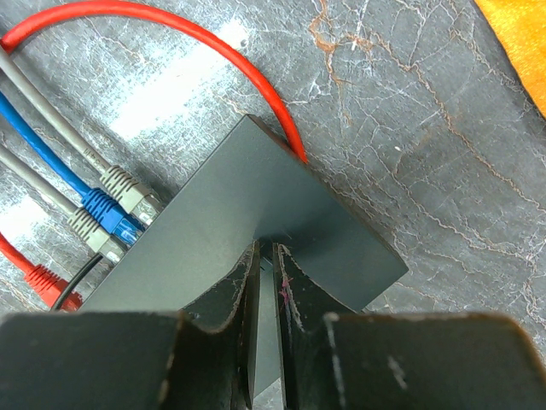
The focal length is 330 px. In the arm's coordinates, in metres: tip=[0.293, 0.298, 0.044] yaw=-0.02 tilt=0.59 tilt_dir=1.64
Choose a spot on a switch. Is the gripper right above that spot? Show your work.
Switch: at (247, 205)
Going straight down, the gripper lands at: (267, 250)
Gap right in the image ≈ -0.008 m
Gap up in the image ≈ 0.021 m
Image right, in the arm's axes = (cos(yaw), sin(yaw)) = (cos(-0.02), sin(-0.02)) = (1.000, -0.020)
Image up, in the arm's axes = (-sin(yaw), cos(yaw)) = (0.020, 1.000)
Move = gap right × image right + gap up × image up = -0.008 × (1.000, -0.020) + 0.021 × (0.020, 1.000) = (-0.008, 0.021) m
Target = tip + move = (0.293, 0.298) + (-0.008, 0.021) = (0.285, 0.319) m
Length of the move = √((-0.008)² + 0.021²) = 0.022 m
Lined up (within 0.02 m)? 0.022 ≥ 0.02, so no
